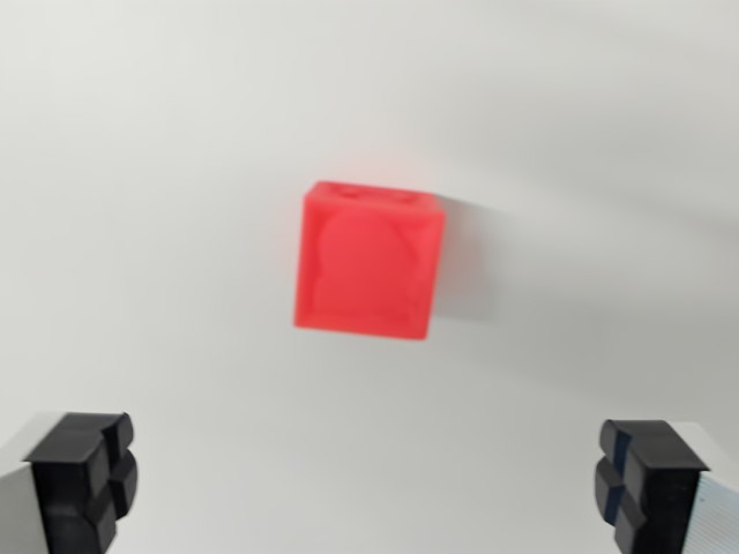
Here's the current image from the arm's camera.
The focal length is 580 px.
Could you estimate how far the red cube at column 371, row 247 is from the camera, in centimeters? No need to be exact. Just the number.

23

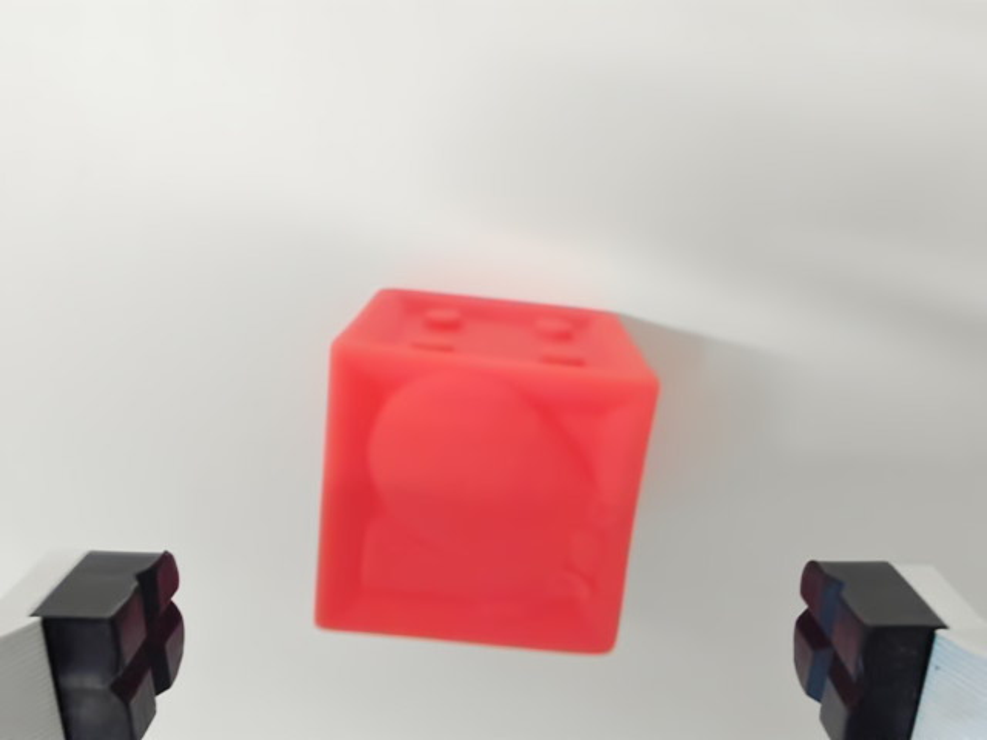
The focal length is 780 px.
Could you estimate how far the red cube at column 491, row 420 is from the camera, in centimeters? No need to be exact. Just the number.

13

